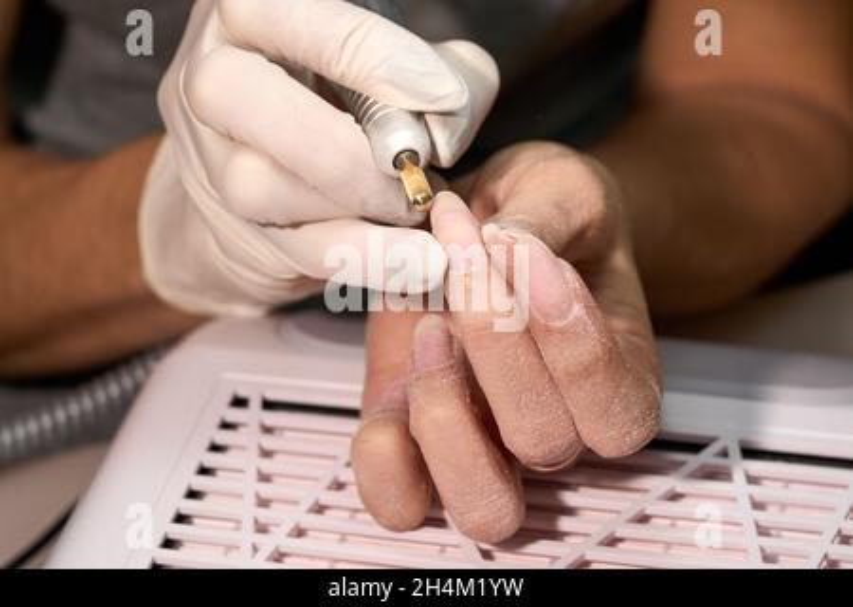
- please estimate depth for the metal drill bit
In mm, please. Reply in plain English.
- 366 mm from the camera.
